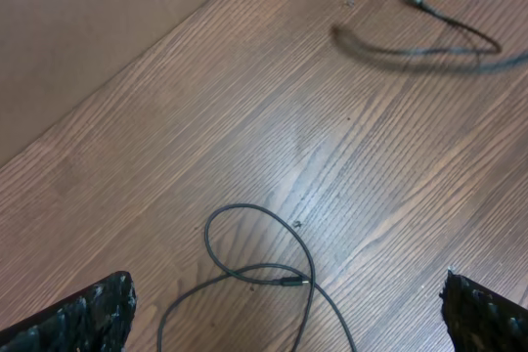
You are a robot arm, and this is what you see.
1. What distance lies between the plain brown board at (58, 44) and the tips of the gripper? Roughly is fine.
39 centimeters.
